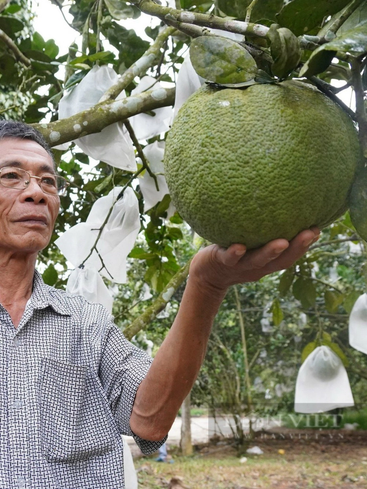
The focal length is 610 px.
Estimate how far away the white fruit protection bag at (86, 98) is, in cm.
150.6
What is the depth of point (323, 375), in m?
2.309
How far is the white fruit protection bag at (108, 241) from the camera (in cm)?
176.2
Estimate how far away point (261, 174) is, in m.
0.614
